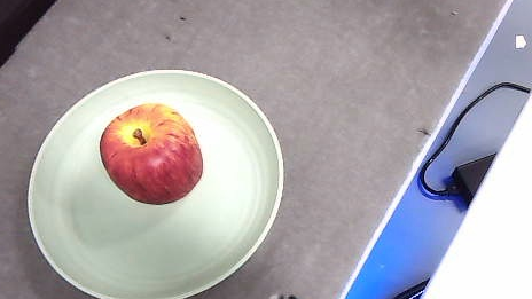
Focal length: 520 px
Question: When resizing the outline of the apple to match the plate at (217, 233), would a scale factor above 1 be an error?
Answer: No

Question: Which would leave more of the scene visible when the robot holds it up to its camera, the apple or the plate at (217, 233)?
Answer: The apple

